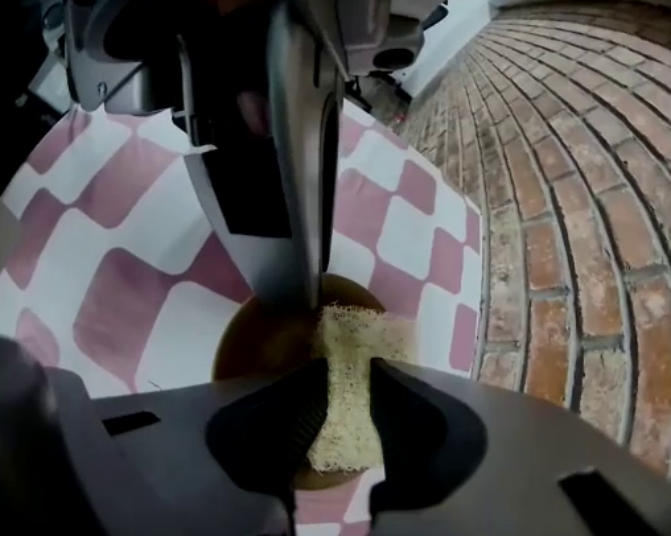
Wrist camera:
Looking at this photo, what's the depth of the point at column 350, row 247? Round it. approx. 0.19 meters
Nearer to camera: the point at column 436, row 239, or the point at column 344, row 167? the point at column 344, row 167
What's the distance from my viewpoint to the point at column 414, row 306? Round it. approx. 0.20 meters
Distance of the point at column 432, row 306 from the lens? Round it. approx. 0.21 meters
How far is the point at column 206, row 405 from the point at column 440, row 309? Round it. approx. 0.23 meters
